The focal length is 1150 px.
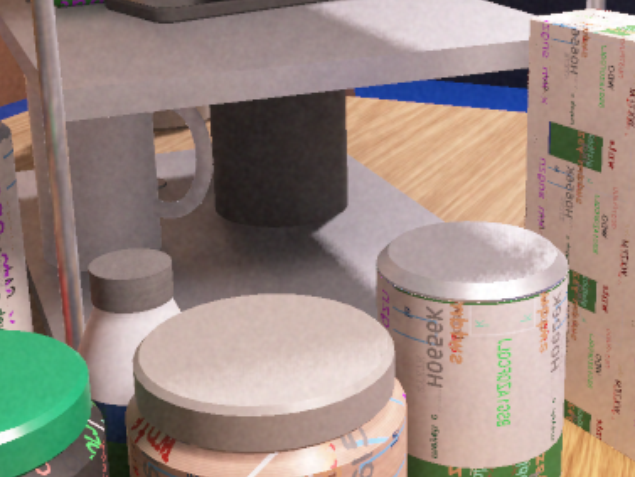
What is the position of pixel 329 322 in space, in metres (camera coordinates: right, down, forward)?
(0.004, 0.027, 0.369)

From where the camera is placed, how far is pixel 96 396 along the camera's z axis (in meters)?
0.422

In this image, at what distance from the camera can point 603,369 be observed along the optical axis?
0.499m

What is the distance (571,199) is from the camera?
0.492 metres

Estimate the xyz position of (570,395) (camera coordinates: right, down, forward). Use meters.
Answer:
(0.114, 0.070, 0.523)

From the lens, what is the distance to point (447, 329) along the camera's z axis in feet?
1.230

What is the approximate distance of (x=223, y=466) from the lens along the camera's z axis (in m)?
0.326

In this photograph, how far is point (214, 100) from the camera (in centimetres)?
48.8

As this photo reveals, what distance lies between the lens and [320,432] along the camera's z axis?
12.84 inches

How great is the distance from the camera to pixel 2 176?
1.871 ft

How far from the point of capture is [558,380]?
396 mm
